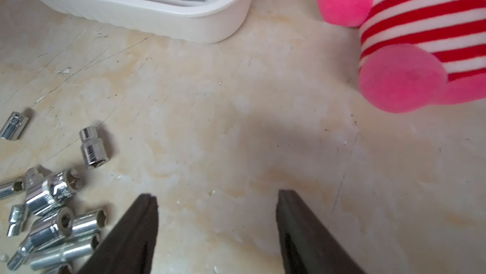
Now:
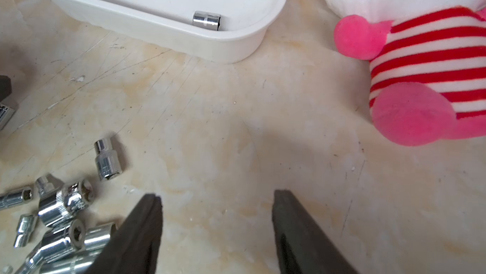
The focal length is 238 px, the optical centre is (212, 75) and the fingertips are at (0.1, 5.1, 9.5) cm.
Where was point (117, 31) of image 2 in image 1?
[100, 21]
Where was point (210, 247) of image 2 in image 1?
[198, 229]
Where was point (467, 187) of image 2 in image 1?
[470, 155]
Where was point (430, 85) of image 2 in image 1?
[421, 45]
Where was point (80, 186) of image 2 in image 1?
[65, 175]
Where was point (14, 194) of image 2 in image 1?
[5, 185]
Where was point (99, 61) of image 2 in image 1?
[83, 52]
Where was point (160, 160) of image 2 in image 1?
[146, 146]
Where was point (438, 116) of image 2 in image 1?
[425, 76]
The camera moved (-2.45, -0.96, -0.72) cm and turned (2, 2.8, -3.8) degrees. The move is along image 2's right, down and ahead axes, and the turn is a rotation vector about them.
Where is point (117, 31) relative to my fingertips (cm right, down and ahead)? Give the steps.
Match in image 1: (100, 21)
Lens distortion: small
With the camera's turn undone = (100, 21) rotated by (-2, -2.8, 3.8) degrees = (90, 21)
Shift in x = 90 - 117 = -27 px
Pixels from centre = 90 - 212 = -122 px
Depth = (focal length × move right - pixels from centre × move ahead) / shift = (238 × (-2.45) - (-122) × (-0.72)) / (-27) = (-583.1 - 87.84) / (-27) = -670.94 / (-27) = 24.8 cm
Right of the camera ≈ -10.0 cm
Down from the camera ≈ -4.3 cm
Offset = (right, down, depth) - fingertips = (-10.0, -4.3, 24.8) - (0.1, 5.1, 9.5) = (-10.1, -9.4, 15.3) cm
Between the fingers? no
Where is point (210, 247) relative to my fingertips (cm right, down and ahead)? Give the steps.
Match in image 1: (198, 229)
Lens distortion: small
With the camera's turn undone = (198, 229) rotated by (-2, -2.8, 3.8) degrees = (175, 240)
Shift in x = 175 - 210 = -35 px
Pixels from centre = 175 - 212 = -37 px
Depth = (focal length × move right - pixels from centre × move ahead) / shift = (238 × (-2.45) - (-37) × (-0.72)) / (-35) = (-583.1 - 26.64) / (-35) = -609.74 / (-35) = 17.4 cm
Right of the camera ≈ -0.2 cm
Down from the camera ≈ 11.7 cm
Offset = (right, down, depth) - fingertips = (-0.2, 11.7, 17.4) - (0.1, 5.1, 9.5) = (-0.3, 6.6, 7.9) cm
Between the fingers? no
